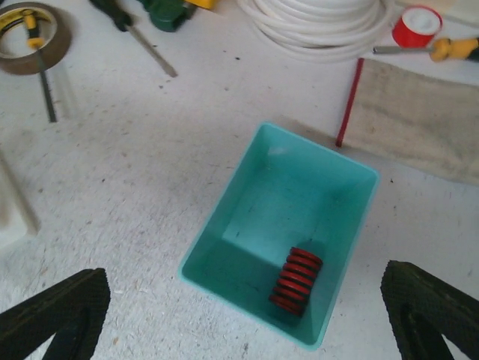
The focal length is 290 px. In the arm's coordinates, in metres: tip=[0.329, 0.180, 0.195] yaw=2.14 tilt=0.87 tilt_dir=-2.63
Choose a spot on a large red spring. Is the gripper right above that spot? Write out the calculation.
Large red spring: pixel (292, 292)
Where the gripper would land: (231, 293)
Error right in the image ~ 0.049 m
Error up in the image ~ 0.001 m
Image right, in the arm's axes = (cos(yaw), sin(yaw)) = (cos(2.14), sin(2.14)) = (-0.539, 0.842)
Image up, in the arm's axes = (-sin(yaw), cos(yaw)) = (-0.842, -0.539)
Move = error right * image right + error up * image up = 0.049 * (-0.539, 0.842) + 0.001 * (-0.842, -0.539) = (-0.027, 0.041) m
New position = tip + move = (0.329, 0.180) + (-0.027, 0.041) = (0.302, 0.221) m
Distance to move = sqrt((-0.027)**2 + 0.041**2) = 0.049 m
Lined up (within 0.02 m)? 0.049 >= 0.02, so no
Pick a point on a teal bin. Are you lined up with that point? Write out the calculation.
Teal bin: pixel (295, 193)
Where the gripper would land: (231, 293)
Error right in the image ~ 0.065 m
Error up in the image ~ 0.095 m
Image right, in the arm's axes = (cos(yaw), sin(yaw)) = (cos(2.14), sin(2.14)) = (-0.539, 0.842)
Image up, in the arm's axes = (-sin(yaw), cos(yaw)) = (-0.842, -0.539)
Move = error right * image right + error up * image up = 0.065 * (-0.539, 0.842) + 0.095 * (-0.842, -0.539) = (-0.115, 0.004) m
New position = tip + move = (0.329, 0.180) + (-0.115, 0.004) = (0.214, 0.184) m
Distance to move = sqrt((-0.115)**2 + 0.004**2) = 0.115 m
Lined up (within 0.02 m)? 0.115 >= 0.02, so no
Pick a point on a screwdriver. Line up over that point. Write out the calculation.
Screwdriver: pixel (125, 24)
Where the gripper would land: (231, 293)
Error right in the image ~ -0.136 m
Error up in the image ~ 0.313 m
Image right, in the arm's axes = (cos(yaw), sin(yaw)) = (cos(2.14), sin(2.14)) = (-0.539, 0.842)
Image up, in the arm's axes = (-sin(yaw), cos(yaw)) = (-0.842, -0.539)
Move = error right * image right + error up * image up = -0.136 * (-0.539, 0.842) + 0.313 * (-0.842, -0.539) = (-0.190, -0.283) m
New position = tip + move = (0.329, 0.180) + (-0.190, -0.283) = (0.139, -0.103) m
Distance to move = sqrt((-0.190)**2 + (-0.283)**2) = 0.341 m
Already lined up (within 0.02 m)? 0.341 >= 0.02, so no
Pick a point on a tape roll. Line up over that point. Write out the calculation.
Tape roll: pixel (420, 22)
Where the gripper would land: (231, 293)
Error right in the image ~ 0.234 m
Error up in the image ~ 0.314 m
Image right, in the arm's axes = (cos(yaw), sin(yaw)) = (cos(2.14), sin(2.14)) = (-0.539, 0.842)
Image up, in the arm's axes = (-sin(yaw), cos(yaw)) = (-0.842, -0.539)
Move = error right * image right + error up * image up = 0.234 * (-0.539, 0.842) + 0.314 * (-0.842, -0.539) = (-0.391, 0.028) m
New position = tip + move = (0.329, 0.180) + (-0.391, 0.028) = (-0.062, 0.208) m
Distance to move = sqrt((-0.391)**2 + 0.028**2) = 0.392 m
Already lined up (within 0.02 m)? 0.392 >= 0.02, so no
